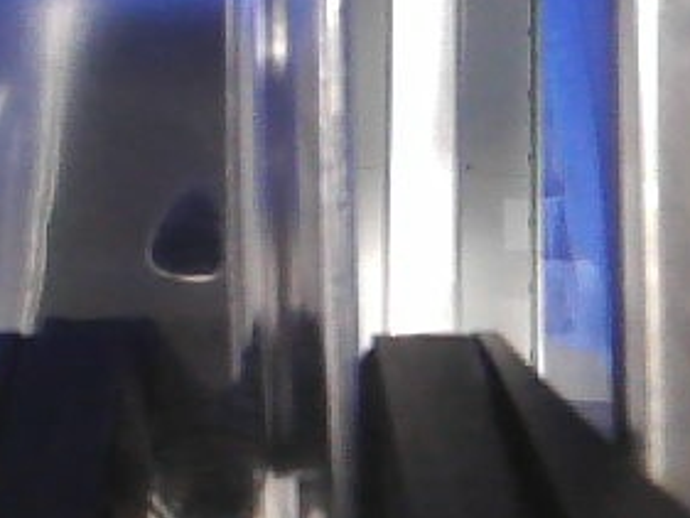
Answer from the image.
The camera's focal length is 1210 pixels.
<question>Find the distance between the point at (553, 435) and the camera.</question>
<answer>95 mm.</answer>
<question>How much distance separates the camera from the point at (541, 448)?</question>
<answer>92 mm.</answer>
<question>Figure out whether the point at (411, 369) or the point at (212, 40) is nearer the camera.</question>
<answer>The point at (411, 369).</answer>
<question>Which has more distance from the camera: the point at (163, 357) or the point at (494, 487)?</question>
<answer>The point at (163, 357).</answer>
